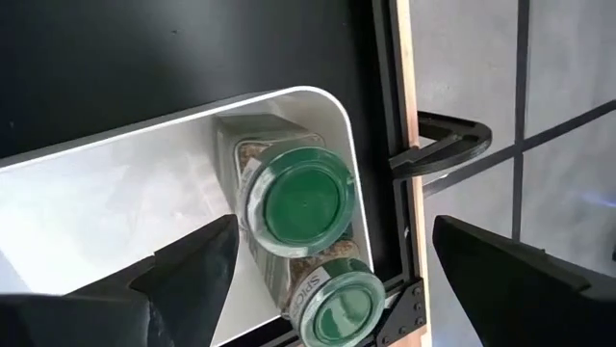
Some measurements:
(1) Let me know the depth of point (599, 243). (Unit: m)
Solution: Looks like 2.419 metres.
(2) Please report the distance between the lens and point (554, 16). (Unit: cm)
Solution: About 150.6 centimetres.
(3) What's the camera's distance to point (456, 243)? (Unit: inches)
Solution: I'd estimate 3.7 inches.
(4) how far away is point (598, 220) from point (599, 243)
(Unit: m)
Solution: Roughly 0.252 metres in a straight line.
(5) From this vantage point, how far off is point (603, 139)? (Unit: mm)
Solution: 2014 millimetres or so.
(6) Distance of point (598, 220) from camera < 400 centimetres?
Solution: Yes.
